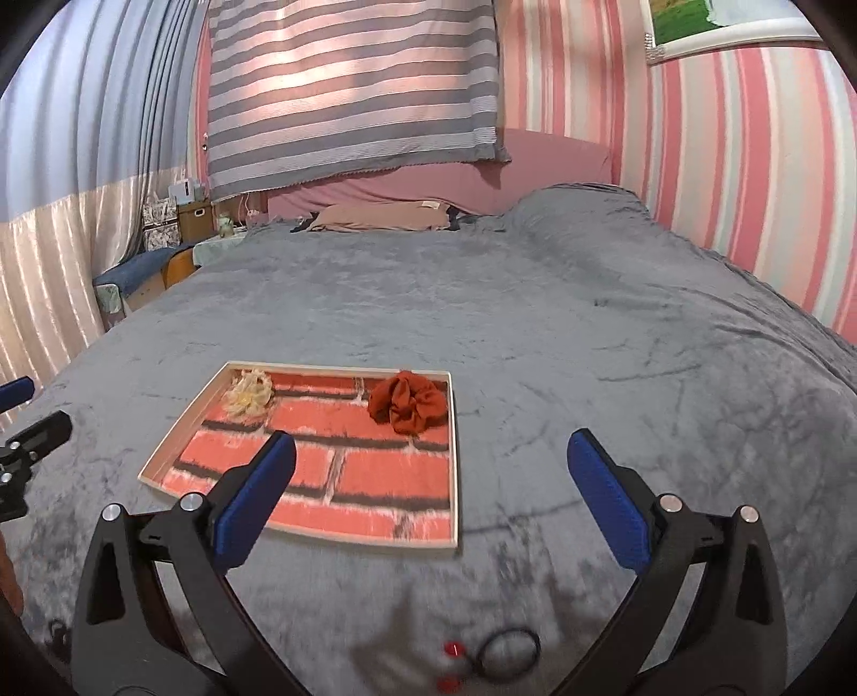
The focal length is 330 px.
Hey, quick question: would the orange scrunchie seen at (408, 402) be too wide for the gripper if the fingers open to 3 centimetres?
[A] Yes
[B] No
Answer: A
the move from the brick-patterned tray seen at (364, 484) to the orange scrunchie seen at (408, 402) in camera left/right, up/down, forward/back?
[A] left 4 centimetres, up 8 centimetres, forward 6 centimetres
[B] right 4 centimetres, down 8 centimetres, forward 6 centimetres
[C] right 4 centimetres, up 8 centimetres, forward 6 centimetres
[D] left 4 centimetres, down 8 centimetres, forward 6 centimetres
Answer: C
